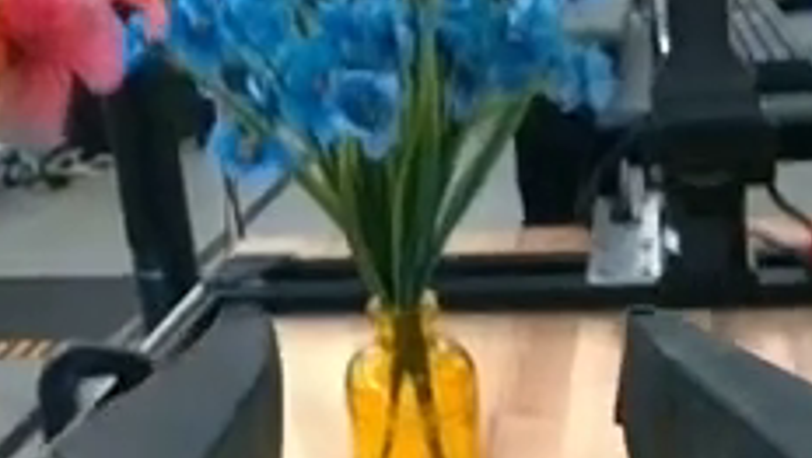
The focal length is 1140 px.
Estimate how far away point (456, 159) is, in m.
0.490
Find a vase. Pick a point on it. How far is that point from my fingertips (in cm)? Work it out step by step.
Where the fingertips would meet: at (461, 358), depth ≈ 11.0 cm
Vase: at (411, 375), depth ≈ 53.1 cm
Forward = object depth - fingertip depth = 53.1 - 11.0 = 42.1 cm
Right of the fingertips ≈ 1.6 cm
Down from the fingertips ≈ 8.2 cm
Distance = √(forward² + right² + down²) = √(42.1² + 1.6² + 8.2²) = 42.9 cm
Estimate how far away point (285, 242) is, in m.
0.970
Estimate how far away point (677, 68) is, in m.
0.761
